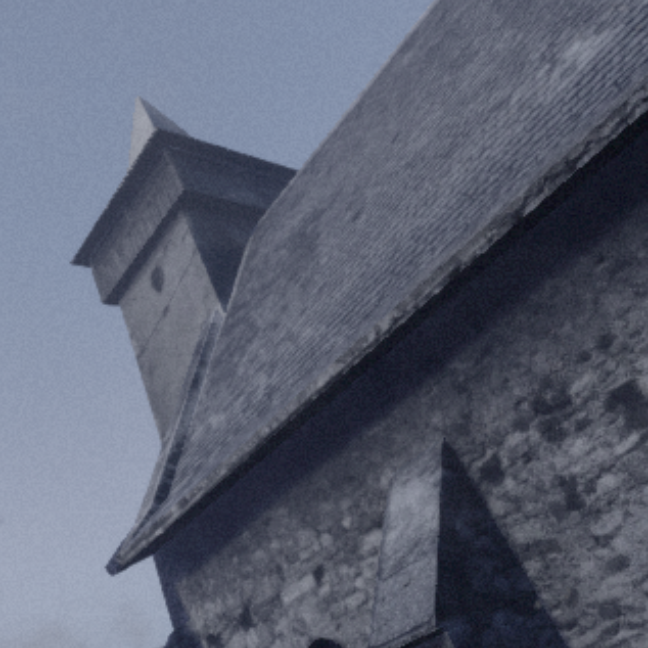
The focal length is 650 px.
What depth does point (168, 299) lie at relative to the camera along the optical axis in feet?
43.9

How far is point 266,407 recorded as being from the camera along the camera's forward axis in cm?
767

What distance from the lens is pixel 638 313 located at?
505 cm

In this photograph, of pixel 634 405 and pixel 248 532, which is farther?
pixel 248 532

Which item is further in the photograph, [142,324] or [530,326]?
[142,324]

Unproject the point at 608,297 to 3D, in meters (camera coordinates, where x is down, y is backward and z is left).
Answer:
(-0.24, -5.18, -1.98)

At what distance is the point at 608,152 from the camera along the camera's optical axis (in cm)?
491

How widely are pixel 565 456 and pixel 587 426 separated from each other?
292 millimetres

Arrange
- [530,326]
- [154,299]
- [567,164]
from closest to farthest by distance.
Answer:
[567,164] < [530,326] < [154,299]

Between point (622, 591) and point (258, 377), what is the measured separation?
461 cm

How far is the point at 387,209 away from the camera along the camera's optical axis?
7.89m

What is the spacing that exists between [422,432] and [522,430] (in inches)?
35.9

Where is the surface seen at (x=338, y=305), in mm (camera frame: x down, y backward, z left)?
(-248, -7561, -106)

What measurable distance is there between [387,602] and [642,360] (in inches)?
97.3

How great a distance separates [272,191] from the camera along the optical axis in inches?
612

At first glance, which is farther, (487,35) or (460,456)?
(487,35)

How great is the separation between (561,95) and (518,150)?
559 mm

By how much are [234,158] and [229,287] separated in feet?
12.9

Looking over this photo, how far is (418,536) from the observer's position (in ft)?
17.6

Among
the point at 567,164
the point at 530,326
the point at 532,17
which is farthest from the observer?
the point at 532,17

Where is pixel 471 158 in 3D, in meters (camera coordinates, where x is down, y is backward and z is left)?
(-1.68, -6.69, -1.40)

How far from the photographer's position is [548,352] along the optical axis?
5456 mm

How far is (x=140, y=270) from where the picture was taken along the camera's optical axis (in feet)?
46.9
